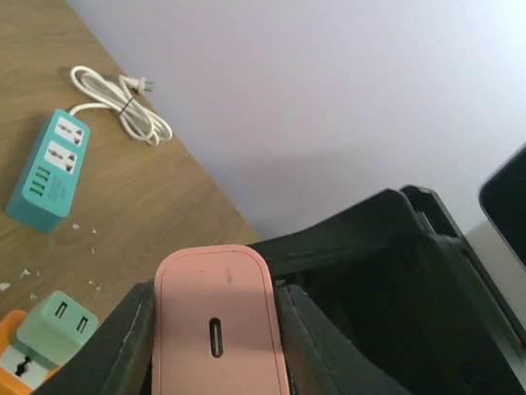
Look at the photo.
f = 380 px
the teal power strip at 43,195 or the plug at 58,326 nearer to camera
Looks like the plug.

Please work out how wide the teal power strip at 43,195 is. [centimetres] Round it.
Around 5 cm across.

